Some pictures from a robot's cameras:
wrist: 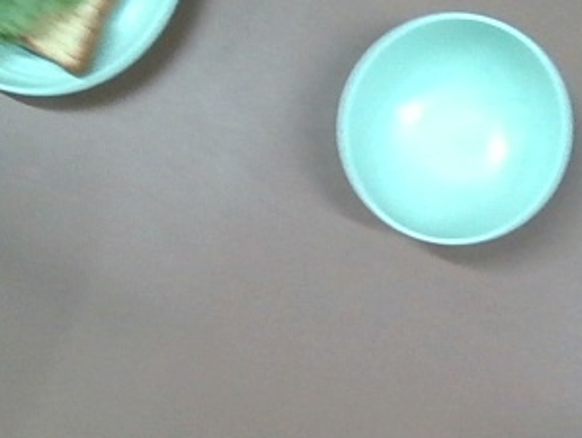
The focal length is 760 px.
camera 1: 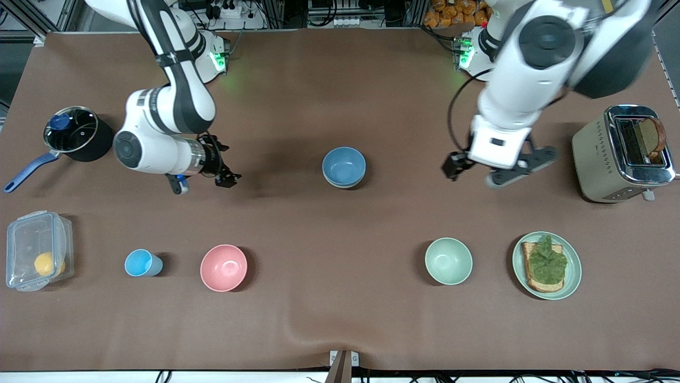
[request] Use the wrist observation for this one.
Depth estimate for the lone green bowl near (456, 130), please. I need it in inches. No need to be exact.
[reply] 19
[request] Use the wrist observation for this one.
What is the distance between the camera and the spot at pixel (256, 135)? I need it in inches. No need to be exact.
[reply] 21
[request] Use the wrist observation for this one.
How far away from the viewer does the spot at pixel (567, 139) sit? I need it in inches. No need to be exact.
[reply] 17
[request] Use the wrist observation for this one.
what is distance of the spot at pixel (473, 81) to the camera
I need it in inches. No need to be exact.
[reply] 19
